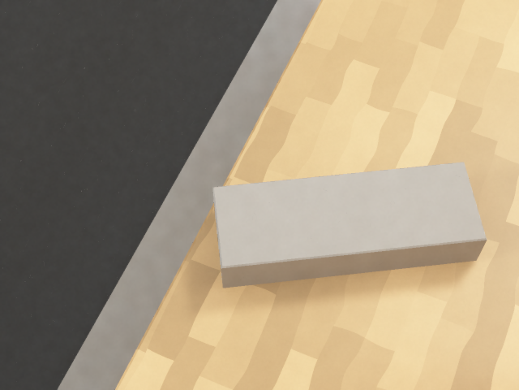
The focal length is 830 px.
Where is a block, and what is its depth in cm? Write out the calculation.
Location: (346, 224)
Edges: (217, 237), (477, 209)
Apparent span = √((477 − 217)² + (237 − 209)²) = 262 px
Actual span ≈ 16.7 cm
Distance from the camera = focal length × actual span / apparent span = 830 × 16.7 / 262 = 52.9 cm
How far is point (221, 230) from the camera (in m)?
0.53
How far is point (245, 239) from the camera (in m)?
0.52
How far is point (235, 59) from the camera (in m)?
1.66
